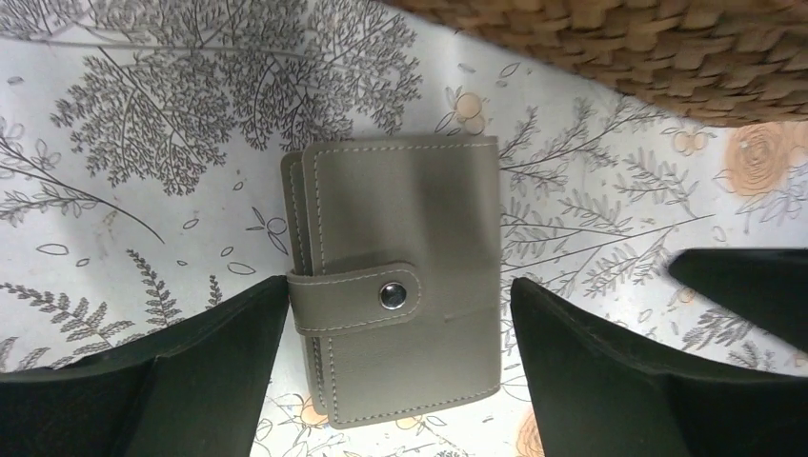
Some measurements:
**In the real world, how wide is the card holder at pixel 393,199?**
approximately 0.077 m

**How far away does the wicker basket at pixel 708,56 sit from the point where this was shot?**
approximately 0.119 m

